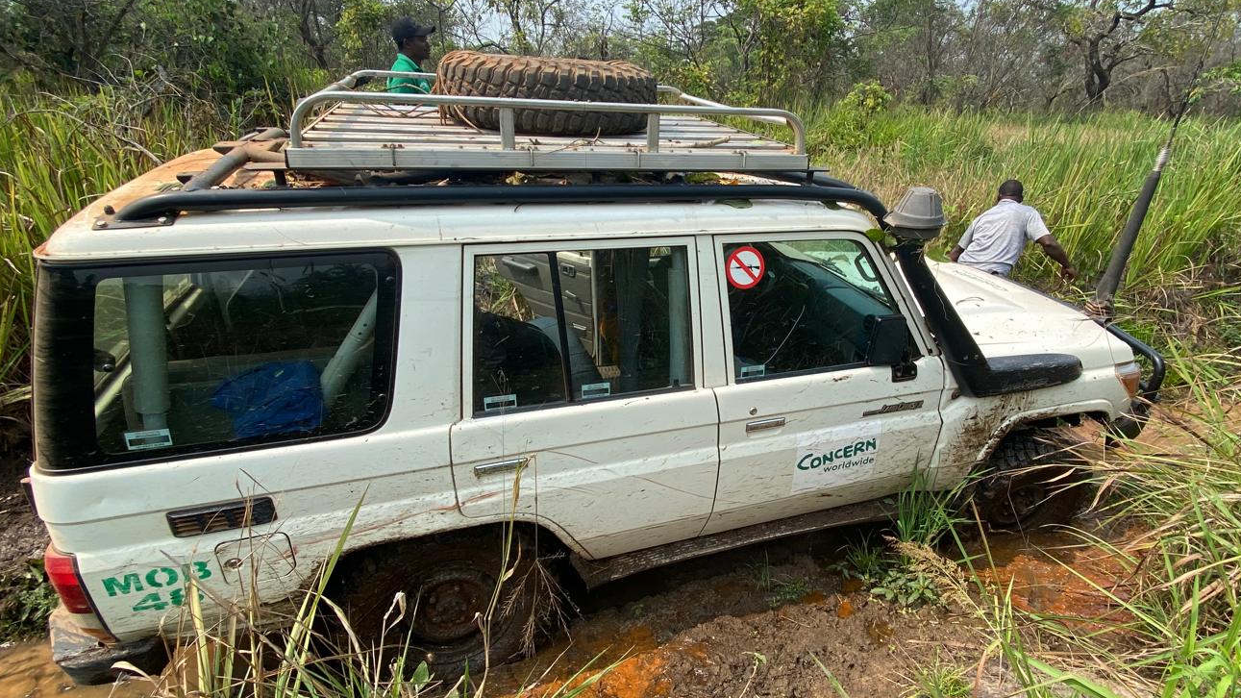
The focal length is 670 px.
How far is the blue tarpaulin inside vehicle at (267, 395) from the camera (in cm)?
194.3
